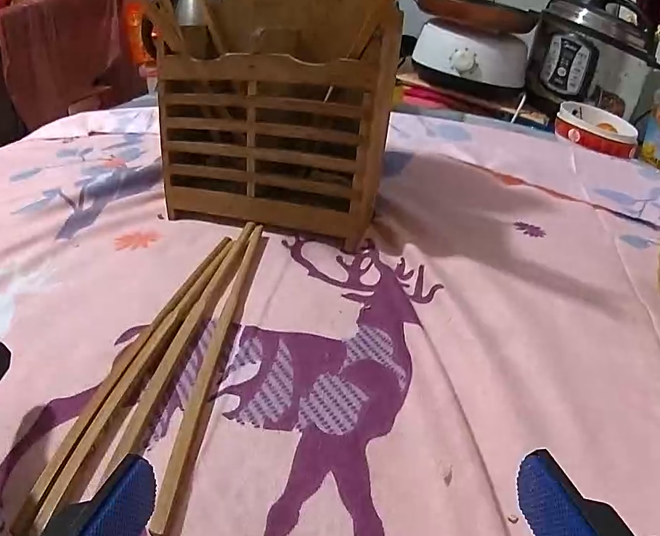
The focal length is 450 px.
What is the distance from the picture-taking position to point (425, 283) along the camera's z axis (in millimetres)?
244

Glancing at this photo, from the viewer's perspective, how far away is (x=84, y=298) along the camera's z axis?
225mm

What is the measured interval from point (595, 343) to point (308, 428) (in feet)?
0.53

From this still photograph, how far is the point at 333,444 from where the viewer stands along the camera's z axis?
157 mm

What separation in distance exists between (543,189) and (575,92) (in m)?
0.46

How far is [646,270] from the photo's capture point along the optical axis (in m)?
0.28

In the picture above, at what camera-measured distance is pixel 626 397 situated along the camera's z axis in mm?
179

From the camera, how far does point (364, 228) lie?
288mm

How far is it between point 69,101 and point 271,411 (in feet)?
6.44

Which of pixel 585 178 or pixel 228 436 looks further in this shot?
pixel 585 178

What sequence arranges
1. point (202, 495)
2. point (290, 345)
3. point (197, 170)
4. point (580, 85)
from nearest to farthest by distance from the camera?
point (202, 495)
point (290, 345)
point (197, 170)
point (580, 85)

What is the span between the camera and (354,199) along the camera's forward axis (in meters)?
0.27

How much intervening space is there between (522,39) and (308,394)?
0.84 meters

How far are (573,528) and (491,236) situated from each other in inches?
9.80

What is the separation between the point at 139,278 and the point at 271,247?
8.3cm

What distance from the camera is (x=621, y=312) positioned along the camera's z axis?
0.781ft

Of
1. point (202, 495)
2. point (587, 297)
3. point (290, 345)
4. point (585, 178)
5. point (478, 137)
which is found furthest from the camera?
point (478, 137)

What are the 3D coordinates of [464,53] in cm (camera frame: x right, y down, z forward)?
(23.5, -39.3, 71.3)

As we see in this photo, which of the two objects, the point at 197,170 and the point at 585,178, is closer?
the point at 197,170

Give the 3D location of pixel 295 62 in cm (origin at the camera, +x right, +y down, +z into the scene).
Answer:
(-2.0, -11.7, 23.4)

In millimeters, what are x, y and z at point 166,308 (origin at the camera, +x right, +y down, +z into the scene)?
(-83, 19, 215)

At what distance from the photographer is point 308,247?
0.28m

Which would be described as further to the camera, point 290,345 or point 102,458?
point 290,345
